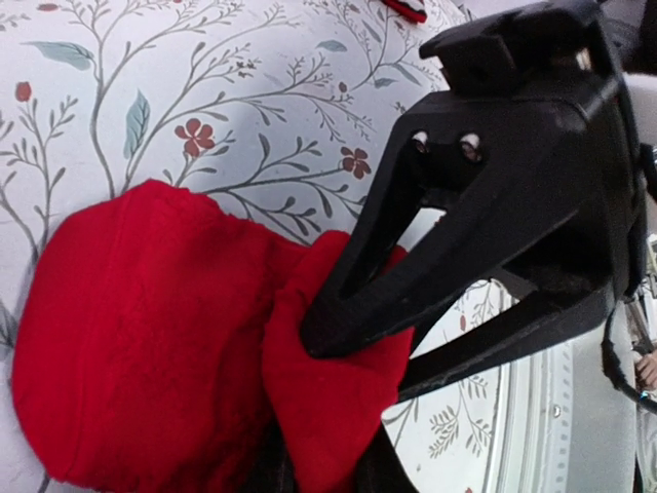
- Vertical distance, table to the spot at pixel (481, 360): 4.9 cm
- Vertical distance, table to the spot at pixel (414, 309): 5.1 cm
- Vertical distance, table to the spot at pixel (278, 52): 0.0 cm
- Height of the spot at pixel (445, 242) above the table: 6.2 cm
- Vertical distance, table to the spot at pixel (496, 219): 7.2 cm
